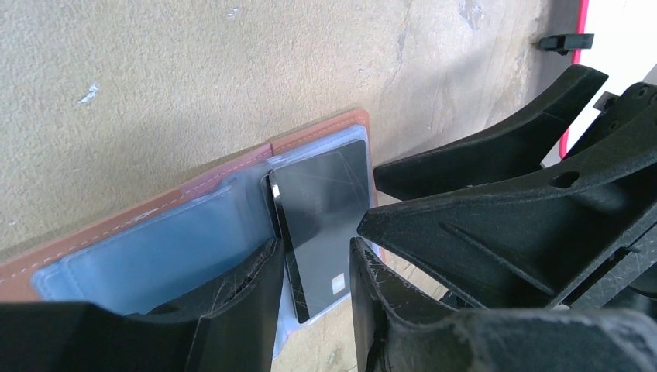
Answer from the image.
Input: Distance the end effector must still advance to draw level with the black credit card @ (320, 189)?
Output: In the gripper's forward direction, the gap from the tips to the black credit card @ (320, 189) measures 2.6 centimeters.
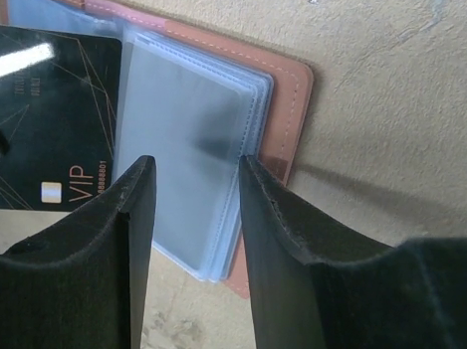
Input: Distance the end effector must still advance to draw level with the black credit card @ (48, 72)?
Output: In the gripper's forward direction, the gap from the tips to the black credit card @ (48, 72) measures 4.1 centimeters.
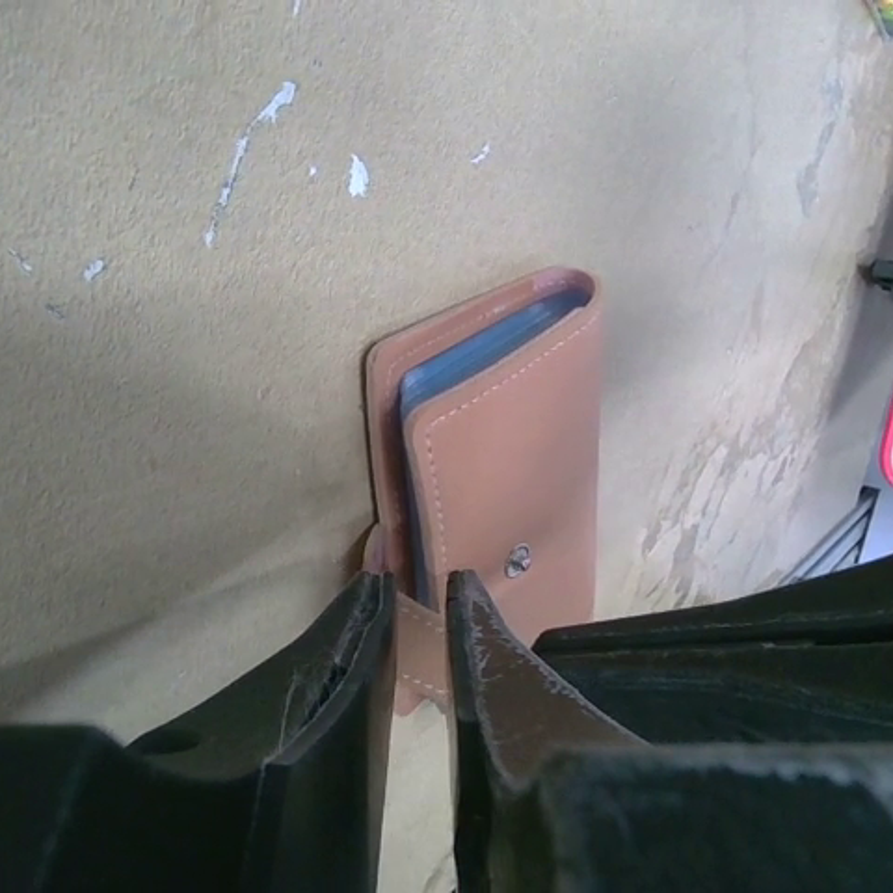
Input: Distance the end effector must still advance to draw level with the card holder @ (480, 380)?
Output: In the gripper's forward direction, the gap from the tips to the card holder @ (480, 380) measures 4.3 centimeters.
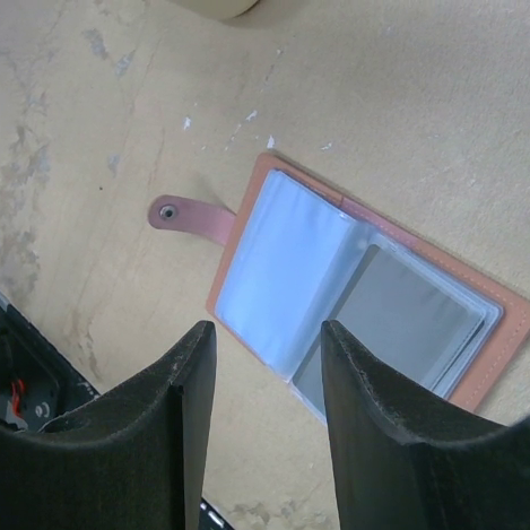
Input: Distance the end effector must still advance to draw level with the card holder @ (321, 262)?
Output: In the gripper's forward direction, the gap from the tips to the card holder @ (321, 262) measures 7.6 centimeters.
